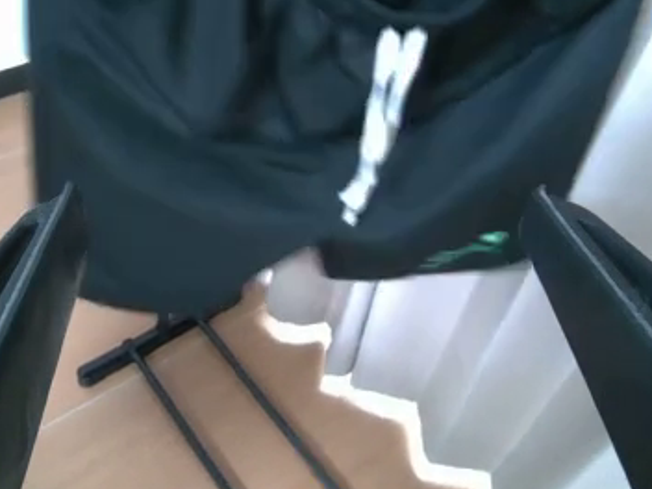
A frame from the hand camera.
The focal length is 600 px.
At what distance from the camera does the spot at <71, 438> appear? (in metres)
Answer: 1.072 m
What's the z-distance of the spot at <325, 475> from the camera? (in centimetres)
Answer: 109.6 cm
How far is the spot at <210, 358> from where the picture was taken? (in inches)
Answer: 47.9 in
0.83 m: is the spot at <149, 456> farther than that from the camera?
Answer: Yes
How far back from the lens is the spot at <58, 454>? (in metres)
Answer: 1.050 m
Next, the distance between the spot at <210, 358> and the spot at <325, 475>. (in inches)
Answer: 12.8 in
